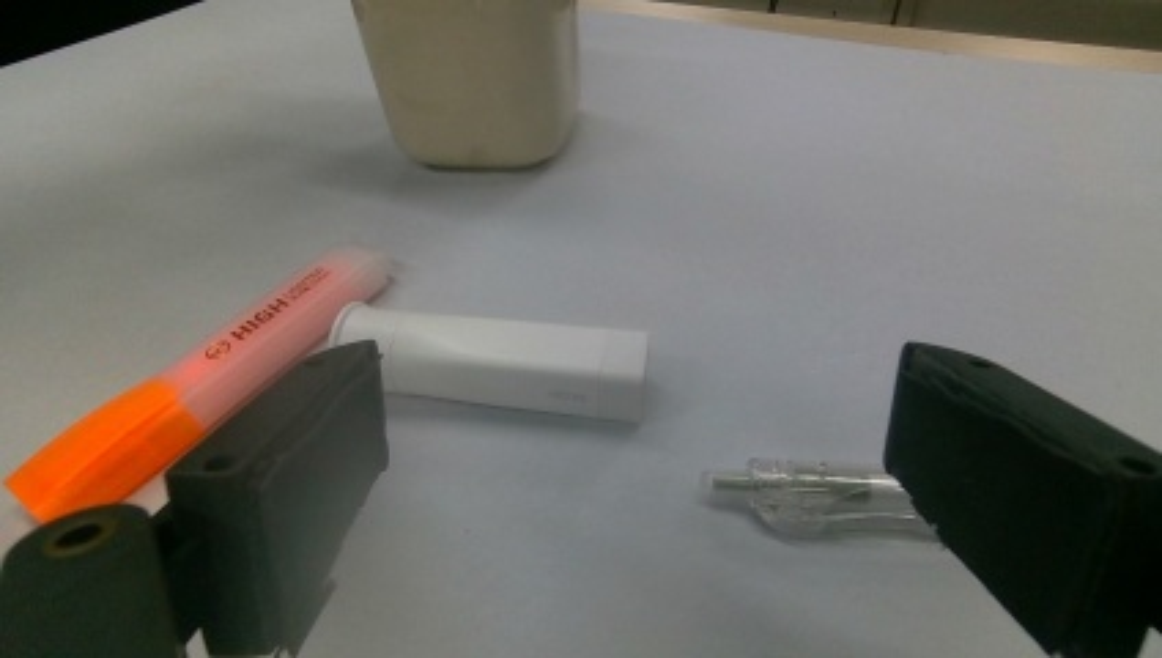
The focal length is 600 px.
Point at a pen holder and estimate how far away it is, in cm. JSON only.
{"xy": [470, 58], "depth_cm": 21.4}
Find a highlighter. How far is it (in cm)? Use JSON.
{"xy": [138, 431], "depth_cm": 15.8}
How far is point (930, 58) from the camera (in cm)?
33.2
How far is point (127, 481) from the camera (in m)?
0.16
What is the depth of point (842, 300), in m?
0.20
